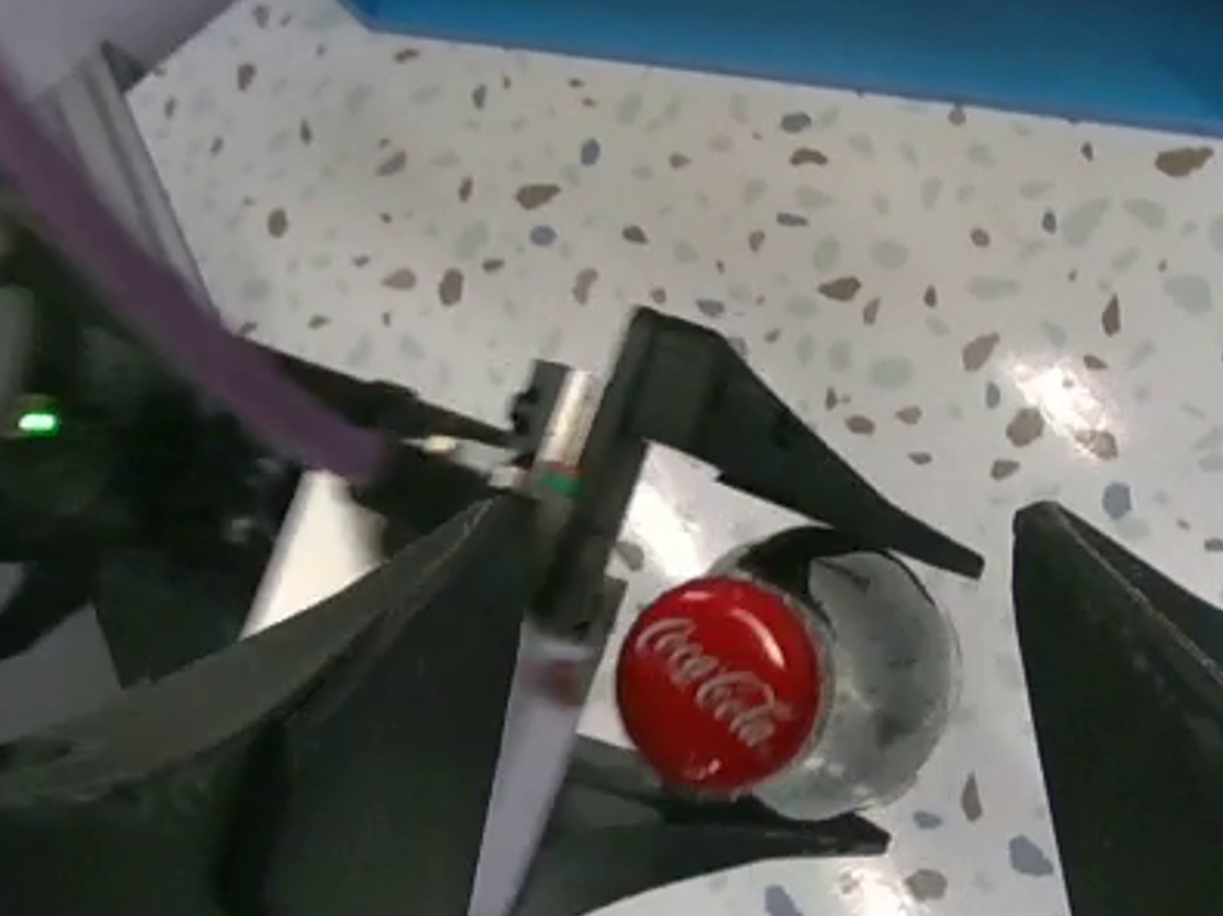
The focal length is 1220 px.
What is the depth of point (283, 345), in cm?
67.4
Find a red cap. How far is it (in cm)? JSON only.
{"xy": [722, 657], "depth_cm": 16.3}
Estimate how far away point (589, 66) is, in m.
0.66
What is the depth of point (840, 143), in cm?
59.8
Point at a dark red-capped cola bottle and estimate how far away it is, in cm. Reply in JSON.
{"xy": [791, 679], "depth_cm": 16.3}
